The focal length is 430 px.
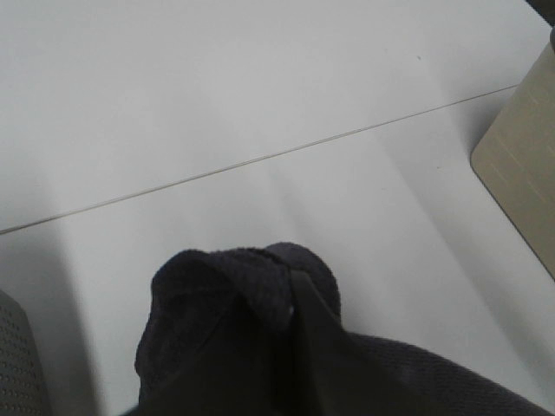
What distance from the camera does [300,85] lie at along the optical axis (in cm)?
62.1

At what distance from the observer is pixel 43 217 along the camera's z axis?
1.566 ft

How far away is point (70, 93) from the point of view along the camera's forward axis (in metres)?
0.568

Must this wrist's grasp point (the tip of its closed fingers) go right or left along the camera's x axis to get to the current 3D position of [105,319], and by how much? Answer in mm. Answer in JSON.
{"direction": "left", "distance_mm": 170}

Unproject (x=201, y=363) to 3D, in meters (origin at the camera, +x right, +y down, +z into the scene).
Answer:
(-0.013, 0.030, 0.074)

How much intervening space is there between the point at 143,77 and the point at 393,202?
1.234ft

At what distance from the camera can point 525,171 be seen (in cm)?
48.9

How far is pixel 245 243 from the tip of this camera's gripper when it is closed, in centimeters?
36.9

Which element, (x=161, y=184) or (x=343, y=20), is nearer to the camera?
(x=161, y=184)

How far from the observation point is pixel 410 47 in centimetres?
68.8

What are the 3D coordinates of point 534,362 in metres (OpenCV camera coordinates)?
(0.272, 0.183, 0.453)

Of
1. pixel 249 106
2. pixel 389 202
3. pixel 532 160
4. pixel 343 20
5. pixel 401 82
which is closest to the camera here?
pixel 532 160

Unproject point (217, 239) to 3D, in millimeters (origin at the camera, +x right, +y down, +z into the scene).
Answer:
(-67, 58, 485)

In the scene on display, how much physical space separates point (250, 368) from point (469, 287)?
0.479m

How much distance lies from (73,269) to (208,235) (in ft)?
0.471

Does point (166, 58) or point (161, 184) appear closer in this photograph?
point (161, 184)

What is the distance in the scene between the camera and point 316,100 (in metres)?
0.610

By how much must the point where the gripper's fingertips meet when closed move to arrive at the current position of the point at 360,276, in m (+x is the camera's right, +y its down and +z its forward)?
(0.095, 0.067, 0.360)

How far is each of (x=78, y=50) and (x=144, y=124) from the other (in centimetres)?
16.3

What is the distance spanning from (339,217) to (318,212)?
26 mm

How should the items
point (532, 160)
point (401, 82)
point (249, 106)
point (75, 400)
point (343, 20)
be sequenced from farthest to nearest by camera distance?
point (343, 20) → point (401, 82) → point (249, 106) → point (532, 160) → point (75, 400)

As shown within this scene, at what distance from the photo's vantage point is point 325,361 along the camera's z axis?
7.4 cm

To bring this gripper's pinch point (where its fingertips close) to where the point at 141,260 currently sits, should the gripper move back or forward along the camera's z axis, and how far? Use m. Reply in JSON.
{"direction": "forward", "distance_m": 0.343}

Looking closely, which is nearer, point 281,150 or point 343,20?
point 281,150

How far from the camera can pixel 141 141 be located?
541mm

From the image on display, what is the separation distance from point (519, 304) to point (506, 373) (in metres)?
0.080

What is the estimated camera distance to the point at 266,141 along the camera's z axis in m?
0.563
